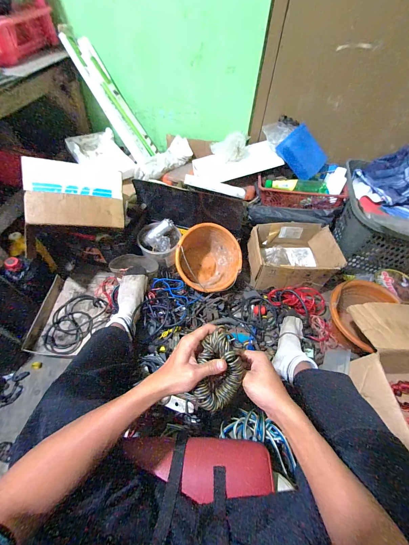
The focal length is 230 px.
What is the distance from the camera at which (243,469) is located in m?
0.494

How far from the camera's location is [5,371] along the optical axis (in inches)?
30.46

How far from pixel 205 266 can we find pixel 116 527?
0.769m

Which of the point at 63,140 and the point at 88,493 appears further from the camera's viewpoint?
the point at 63,140

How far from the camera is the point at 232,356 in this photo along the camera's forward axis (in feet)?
1.135

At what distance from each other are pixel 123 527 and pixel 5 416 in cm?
58.2

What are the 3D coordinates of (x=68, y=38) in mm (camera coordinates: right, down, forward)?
(-448, -771, 769)

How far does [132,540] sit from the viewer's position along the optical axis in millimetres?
373

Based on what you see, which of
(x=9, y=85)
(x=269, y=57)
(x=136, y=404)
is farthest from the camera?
(x=269, y=57)

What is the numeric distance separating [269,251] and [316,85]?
60.7 cm

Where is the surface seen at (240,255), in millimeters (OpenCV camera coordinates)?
(136, -67, 889)

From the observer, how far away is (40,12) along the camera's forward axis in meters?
0.760

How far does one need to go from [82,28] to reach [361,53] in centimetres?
90.9

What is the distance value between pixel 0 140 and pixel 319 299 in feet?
3.985

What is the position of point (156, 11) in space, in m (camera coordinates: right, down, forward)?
(-0.148, -0.811, 0.724)

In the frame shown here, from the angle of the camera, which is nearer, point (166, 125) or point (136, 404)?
point (136, 404)

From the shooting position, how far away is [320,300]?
0.892 m

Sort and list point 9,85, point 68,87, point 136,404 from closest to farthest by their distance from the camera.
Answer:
1. point 136,404
2. point 9,85
3. point 68,87

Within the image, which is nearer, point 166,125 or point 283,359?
point 283,359

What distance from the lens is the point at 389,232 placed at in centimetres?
74.7

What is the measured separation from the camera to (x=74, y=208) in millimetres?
693

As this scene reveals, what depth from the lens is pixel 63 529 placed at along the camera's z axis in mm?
336

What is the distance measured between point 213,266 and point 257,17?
32.39 inches
